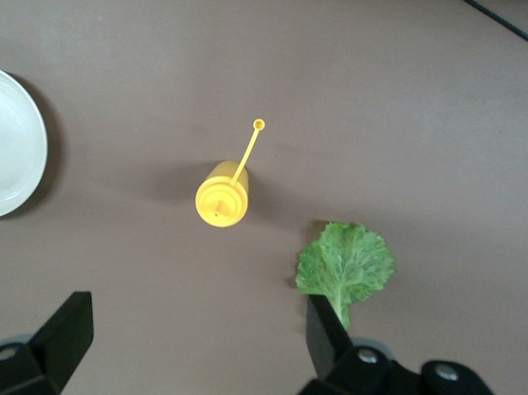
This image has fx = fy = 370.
Operator: A pointer held at the green lettuce leaf should indicate the yellow squeeze bottle seen at (221,198). Which way in the image does it aim horizontally, right or left?
Robot: Left
Operator: Which is safer from a crop that removes the bottom part of the photo, the yellow squeeze bottle seen at (221,198) or the green lettuce leaf?
Robot: The yellow squeeze bottle
Operator: To find the green lettuce leaf in a copy of this photo flipped top-to-bottom, should you look on the right or left?
Robot: Right
